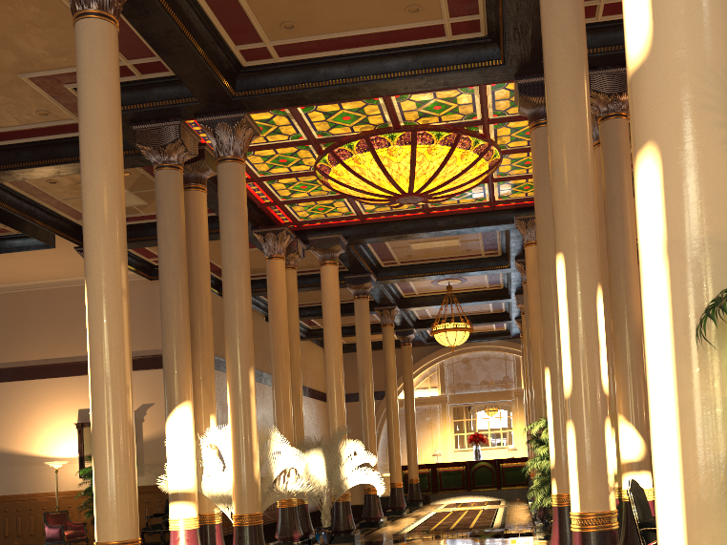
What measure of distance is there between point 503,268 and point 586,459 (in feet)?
46.0

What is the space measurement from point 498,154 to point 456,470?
17.0 m

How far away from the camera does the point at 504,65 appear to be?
10132 mm

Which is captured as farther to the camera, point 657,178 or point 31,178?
point 31,178

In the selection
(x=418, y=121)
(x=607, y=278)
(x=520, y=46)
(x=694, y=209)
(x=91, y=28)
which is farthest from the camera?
(x=418, y=121)

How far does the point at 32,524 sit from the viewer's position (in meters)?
19.2

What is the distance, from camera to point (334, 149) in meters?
12.8

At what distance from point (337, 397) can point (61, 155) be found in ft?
21.0

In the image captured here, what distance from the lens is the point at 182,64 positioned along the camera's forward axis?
9.77 m

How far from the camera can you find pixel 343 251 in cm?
1669

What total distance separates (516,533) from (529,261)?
5.08m

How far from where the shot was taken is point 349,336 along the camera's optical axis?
93.4ft

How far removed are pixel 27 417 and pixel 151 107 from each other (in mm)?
11753

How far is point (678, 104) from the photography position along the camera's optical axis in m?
2.49

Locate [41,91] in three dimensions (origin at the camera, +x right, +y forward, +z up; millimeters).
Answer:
(-3888, 10903, 2107)

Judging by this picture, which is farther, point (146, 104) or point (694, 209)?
point (146, 104)

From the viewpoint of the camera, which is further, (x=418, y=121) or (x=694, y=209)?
(x=418, y=121)

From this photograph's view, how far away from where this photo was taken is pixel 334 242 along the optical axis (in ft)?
53.6

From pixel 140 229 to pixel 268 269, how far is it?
2.54m

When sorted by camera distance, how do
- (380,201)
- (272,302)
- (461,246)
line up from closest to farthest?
(380,201) → (272,302) → (461,246)

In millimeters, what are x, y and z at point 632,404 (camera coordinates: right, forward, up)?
(3156, 9427, -1506)

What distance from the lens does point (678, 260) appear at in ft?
7.87

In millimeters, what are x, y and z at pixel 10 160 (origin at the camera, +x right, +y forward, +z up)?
(-4943, 12492, 1485)
